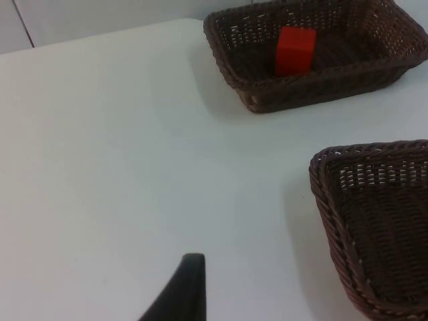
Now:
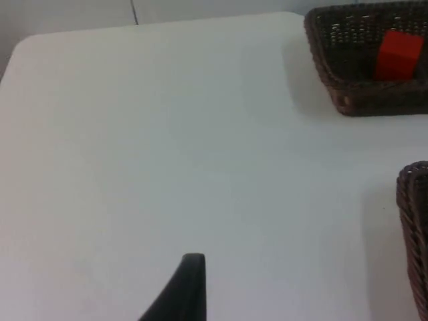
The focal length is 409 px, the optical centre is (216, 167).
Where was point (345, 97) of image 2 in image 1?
[252, 96]
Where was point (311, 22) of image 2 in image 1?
[210, 26]
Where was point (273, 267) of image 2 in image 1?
[207, 274]
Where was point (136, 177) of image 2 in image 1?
[52, 208]
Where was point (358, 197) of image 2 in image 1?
[278, 190]
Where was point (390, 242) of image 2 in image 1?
[313, 228]
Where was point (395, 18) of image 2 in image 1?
[289, 14]
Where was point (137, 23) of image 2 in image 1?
[33, 46]
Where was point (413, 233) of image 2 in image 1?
[330, 217]
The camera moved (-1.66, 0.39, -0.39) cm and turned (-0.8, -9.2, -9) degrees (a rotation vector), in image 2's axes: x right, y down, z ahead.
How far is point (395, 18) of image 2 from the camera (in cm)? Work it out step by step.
In image 1: (289, 14)
Lens distortion: small
Corrected for the turn = (289, 14) rotated by (0.8, 9.2, 9) degrees = (385, 19)
Shift in x = 385 - 395 = -10 px
Pixels from centre = 385 - 216 = 169 px
Depth = (focal length · move right - pixels from centre · move ahead) / shift = (409 · (-1.66) - 169 · (-0.39)) / (-10) = (-678.94 - (-65.91)) / (-10) = -613.03 / (-10) = 61.3 cm
